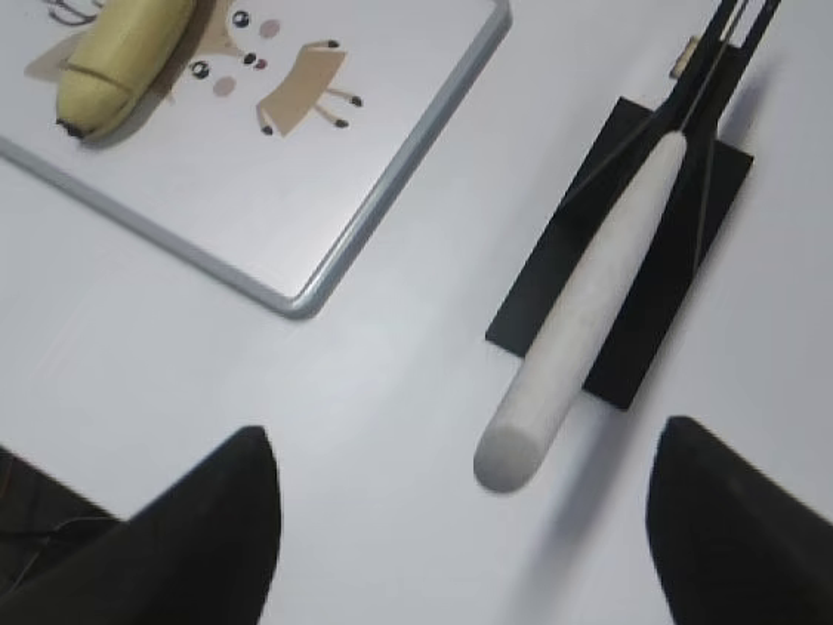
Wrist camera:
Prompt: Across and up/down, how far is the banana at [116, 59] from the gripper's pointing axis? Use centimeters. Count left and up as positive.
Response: [16.9, 4.4]

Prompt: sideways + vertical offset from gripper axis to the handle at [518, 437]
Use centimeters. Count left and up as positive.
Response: [-1.5, -3.8]

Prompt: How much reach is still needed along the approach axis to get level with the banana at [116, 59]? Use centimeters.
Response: 29.0

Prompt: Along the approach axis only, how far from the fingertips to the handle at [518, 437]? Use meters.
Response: 0.070

